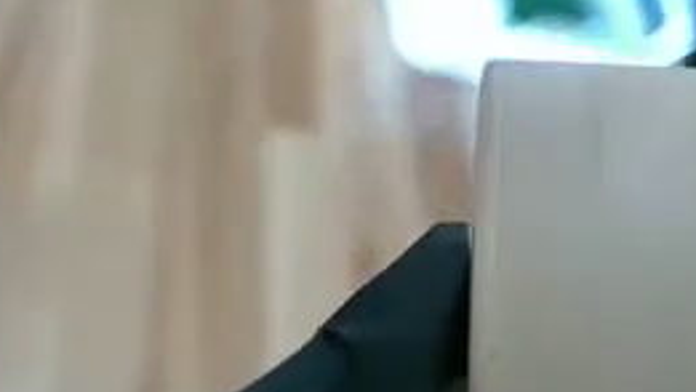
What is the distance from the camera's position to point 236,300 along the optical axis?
1.339 feet

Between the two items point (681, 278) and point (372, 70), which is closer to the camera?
point (681, 278)

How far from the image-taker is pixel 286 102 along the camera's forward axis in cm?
47.5

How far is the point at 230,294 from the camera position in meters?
0.407

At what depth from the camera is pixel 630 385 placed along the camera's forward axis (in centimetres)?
8.3

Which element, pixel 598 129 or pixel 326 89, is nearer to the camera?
pixel 598 129

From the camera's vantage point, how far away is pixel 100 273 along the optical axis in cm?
38.6

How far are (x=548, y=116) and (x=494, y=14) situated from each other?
0.428m

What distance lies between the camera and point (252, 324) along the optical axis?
0.406m

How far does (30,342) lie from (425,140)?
237mm

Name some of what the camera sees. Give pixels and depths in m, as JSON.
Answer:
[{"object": "plain light-wood block", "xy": [646, 244], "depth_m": 0.083}]

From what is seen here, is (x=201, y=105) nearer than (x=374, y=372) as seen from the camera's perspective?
No

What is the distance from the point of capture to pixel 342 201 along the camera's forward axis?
46.1 centimetres

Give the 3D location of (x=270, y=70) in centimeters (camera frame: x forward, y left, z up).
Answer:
(48.2, 4.0, 6.8)

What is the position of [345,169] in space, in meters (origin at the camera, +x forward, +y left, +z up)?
(0.472, 0.000, 0.015)

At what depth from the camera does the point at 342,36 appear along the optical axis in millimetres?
520

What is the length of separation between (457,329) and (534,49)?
463 millimetres
